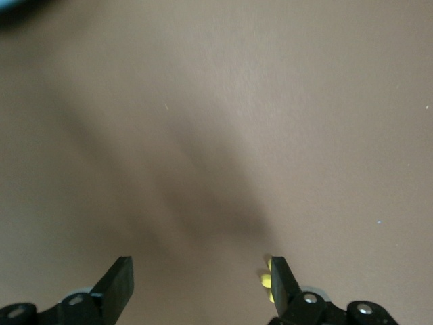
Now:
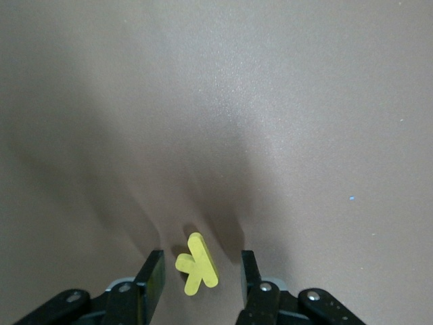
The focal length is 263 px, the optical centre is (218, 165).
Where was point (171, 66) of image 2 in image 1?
[244, 150]
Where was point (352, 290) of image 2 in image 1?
[387, 284]
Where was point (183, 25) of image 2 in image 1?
[250, 122]
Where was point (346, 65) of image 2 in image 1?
[366, 133]
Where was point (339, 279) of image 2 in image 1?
[377, 278]
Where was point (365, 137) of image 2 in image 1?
[384, 179]
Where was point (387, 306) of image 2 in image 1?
[414, 293]
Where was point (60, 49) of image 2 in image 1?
[167, 149]
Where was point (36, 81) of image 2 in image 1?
[152, 172]
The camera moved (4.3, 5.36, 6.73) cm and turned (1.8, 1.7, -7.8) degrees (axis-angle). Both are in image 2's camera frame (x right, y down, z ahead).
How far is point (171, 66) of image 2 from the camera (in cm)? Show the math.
In image 1: (244, 150)
Lens distortion: small
Without the rotation = (244, 150) rotated by (-1.8, -1.7, 7.8) degrees = (237, 161)
Shift in y = 161 - 66 = 95 px
Pixels from centre = 161 - 165 = -4 px
Depth = (focal length · move down - pixels from centre · move ahead) / shift = (263 · 5.36 - (-4) · 6.73) / 95 = (1409.68 - (-26.92)) / 95 = 1436.6 / 95 = 15.1 cm
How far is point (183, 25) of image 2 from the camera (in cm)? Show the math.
In image 1: (250, 122)
Lens distortion: small
Without the rotation = (250, 122) rotated by (-1.8, -1.7, 7.8) degrees = (247, 135)
Shift in y = 135 - 25 = 110 px
Pixels from centre = 135 - 165 = -30 px
Depth = (focal length · move down - pixels from centre · move ahead) / shift = (263 · 5.36 - (-30) · 6.73) / 110 = (1409.68 - (-201.9)) / 110 = 1611.58 / 110 = 14.7 cm
